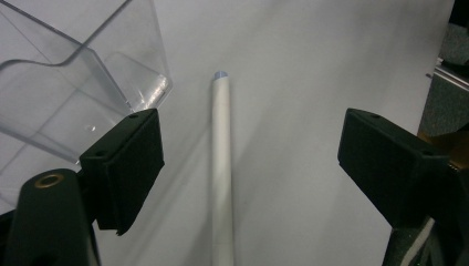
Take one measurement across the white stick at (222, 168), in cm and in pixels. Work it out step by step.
Real size ≈ 1.2 cm
Edge pixels: (211, 168), (230, 168)
Size in pixels = 230 - 211 = 19 px
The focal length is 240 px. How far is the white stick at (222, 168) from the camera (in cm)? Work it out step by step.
Distance from the camera = focal length · real size / size in pixels = 240 · 1.2 / 19 = 15.2 cm
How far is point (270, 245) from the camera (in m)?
0.15
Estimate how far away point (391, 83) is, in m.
0.21
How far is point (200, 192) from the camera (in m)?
0.16
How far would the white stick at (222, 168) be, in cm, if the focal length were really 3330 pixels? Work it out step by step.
Distance from the camera = focal length · real size / size in pixels = 3330 · 1.2 / 19 = 210.3 cm
